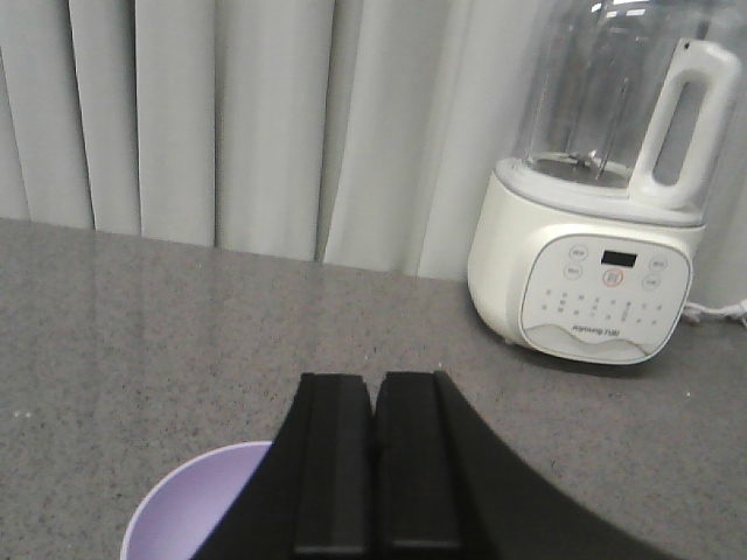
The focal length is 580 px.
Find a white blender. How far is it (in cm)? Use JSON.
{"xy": [590, 232], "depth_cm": 52.1}
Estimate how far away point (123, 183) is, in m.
0.72
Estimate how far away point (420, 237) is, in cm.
74.5
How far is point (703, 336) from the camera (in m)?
0.70
